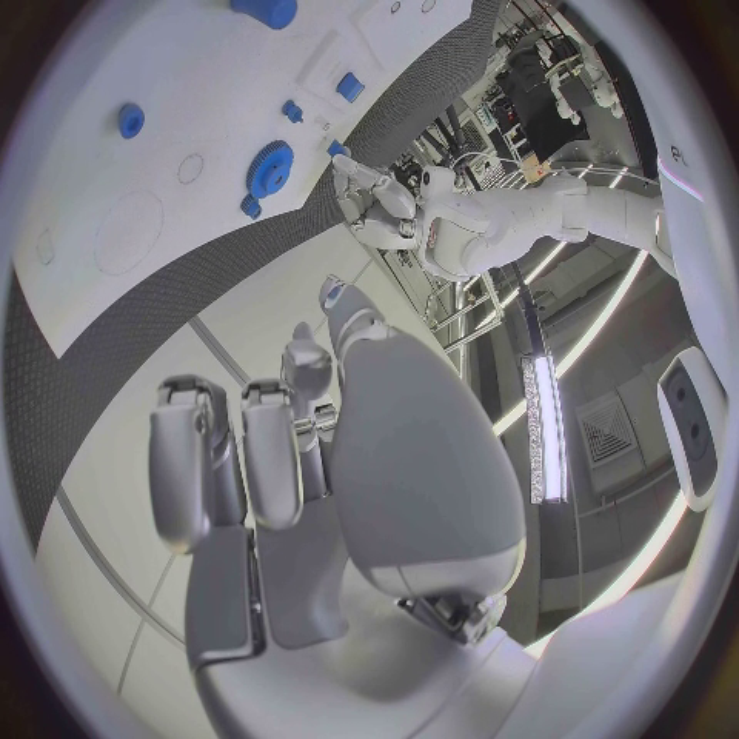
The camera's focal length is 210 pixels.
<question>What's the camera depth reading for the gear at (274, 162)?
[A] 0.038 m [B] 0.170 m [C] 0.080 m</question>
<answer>[B]</answer>
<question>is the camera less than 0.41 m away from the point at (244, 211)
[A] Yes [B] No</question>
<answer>[A]</answer>
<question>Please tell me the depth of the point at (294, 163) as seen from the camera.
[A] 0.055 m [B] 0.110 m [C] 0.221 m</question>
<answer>[C]</answer>
